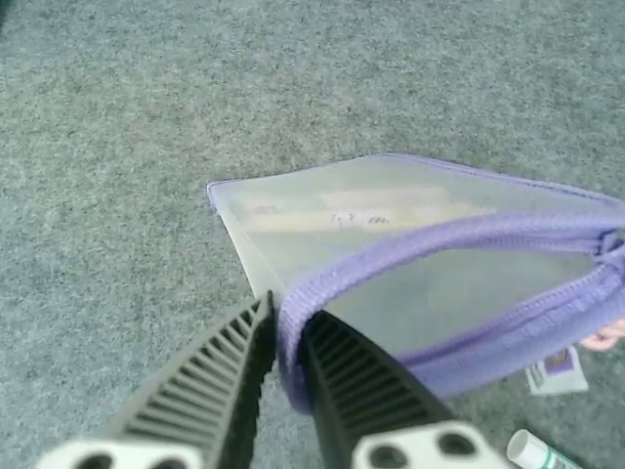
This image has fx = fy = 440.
For this image, determine the depth of the pouch near (409, 253). Answer in a sentence.
Measured from the camera, the pouch near (409, 253) is 11.9 cm away.

Tell me how far it is between the pouch near (409, 253) and the spot at pixel (571, 406). Answer in a sentence.
A straight line from the pouch near (409, 253) to the spot at pixel (571, 406) would be 23.0 cm long.

Distance from camera to the spot at pixel (135, 43): does it exceed 20 cm? Write 1 for yes and 0 for no.
1

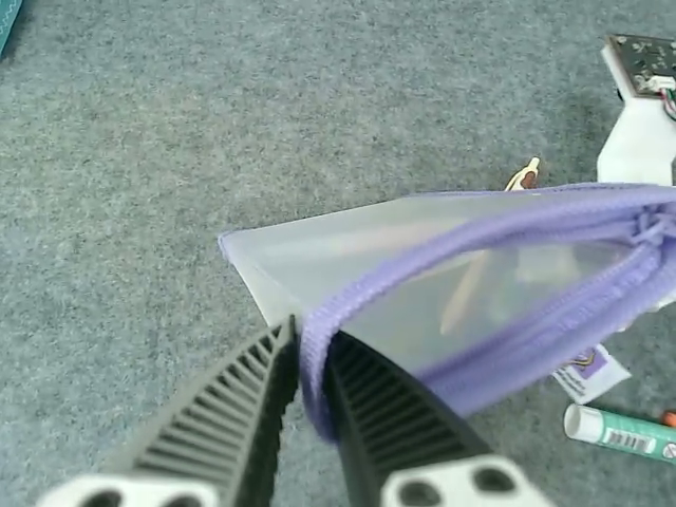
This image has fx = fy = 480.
For this image, determine the depth of the purple tag near (588, 370). Answer in a sentence.
Measured from the camera, the purple tag near (588, 370) is 29.6 cm away.

Tell me how far it is between the purple tag near (588, 370) and the spot at pixel (98, 245). Answer in a sentence.
A straight line from the purple tag near (588, 370) to the spot at pixel (98, 245) would be 32.1 cm long.

Distance from camera to the spot at pixel (53, 284): does it exceed 51 cm? Write 1 for yes and 0 for no.
0

